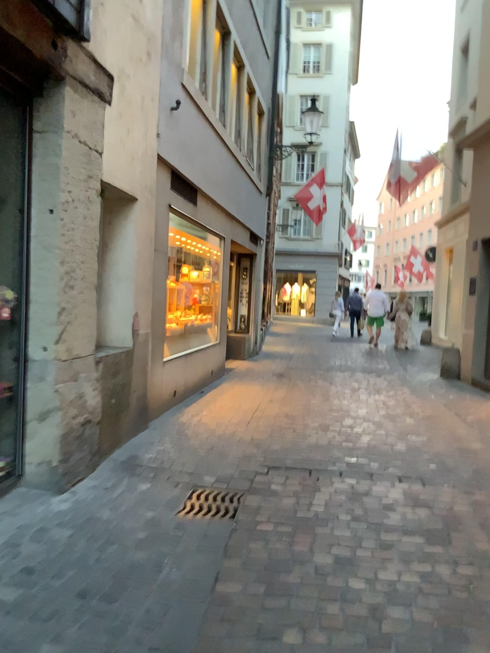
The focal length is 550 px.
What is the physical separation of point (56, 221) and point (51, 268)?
283 millimetres

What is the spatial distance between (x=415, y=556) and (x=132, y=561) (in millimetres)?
1467

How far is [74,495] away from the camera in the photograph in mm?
3402

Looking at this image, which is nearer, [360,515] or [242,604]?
[242,604]

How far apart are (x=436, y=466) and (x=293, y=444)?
1239 millimetres

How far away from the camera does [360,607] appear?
2357 mm

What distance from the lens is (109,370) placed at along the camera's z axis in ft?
13.6

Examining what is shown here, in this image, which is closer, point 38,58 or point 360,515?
point 38,58

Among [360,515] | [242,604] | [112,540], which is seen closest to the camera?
[242,604]

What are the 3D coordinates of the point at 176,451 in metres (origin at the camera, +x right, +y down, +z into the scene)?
(-0.57, 1.10, 4.55)

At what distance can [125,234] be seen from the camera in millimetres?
4602

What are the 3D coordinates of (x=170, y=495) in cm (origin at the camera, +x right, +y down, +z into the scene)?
(-48, 116, 360)

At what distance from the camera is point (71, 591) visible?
2.35 metres

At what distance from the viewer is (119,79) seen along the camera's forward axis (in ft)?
13.5

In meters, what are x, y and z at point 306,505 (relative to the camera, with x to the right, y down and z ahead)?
(0.40, 1.20, 3.54)

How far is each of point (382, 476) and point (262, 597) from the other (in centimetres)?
198

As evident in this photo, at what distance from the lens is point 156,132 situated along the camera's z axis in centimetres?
472

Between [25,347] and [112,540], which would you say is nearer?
[112,540]

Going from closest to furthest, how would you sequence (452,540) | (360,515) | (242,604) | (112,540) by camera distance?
(242,604)
(112,540)
(452,540)
(360,515)

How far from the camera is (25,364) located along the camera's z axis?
348cm

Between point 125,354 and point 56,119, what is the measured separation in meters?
1.94

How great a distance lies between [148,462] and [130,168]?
2344 millimetres

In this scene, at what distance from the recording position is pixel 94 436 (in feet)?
12.6
